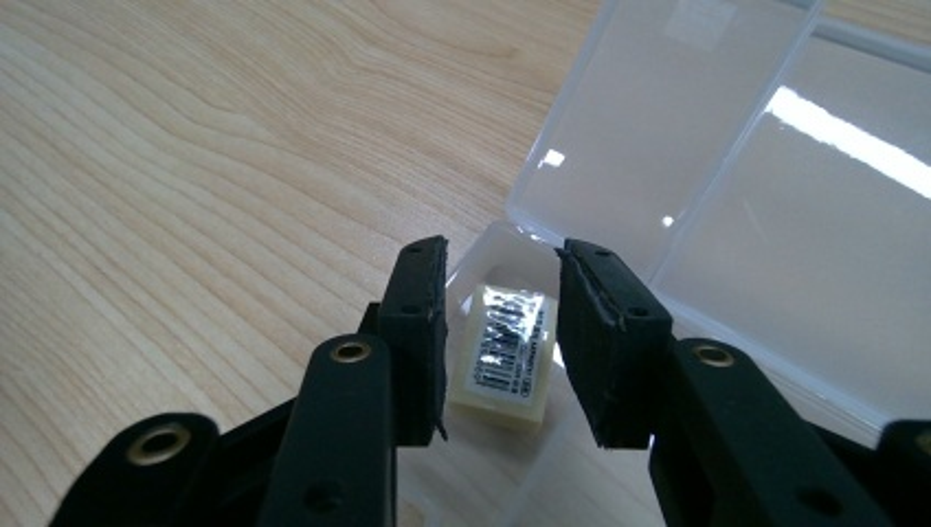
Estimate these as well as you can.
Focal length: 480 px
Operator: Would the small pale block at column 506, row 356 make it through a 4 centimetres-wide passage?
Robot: yes
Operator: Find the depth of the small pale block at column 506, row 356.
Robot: about 94 millimetres
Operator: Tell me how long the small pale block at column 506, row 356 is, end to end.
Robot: about 25 millimetres
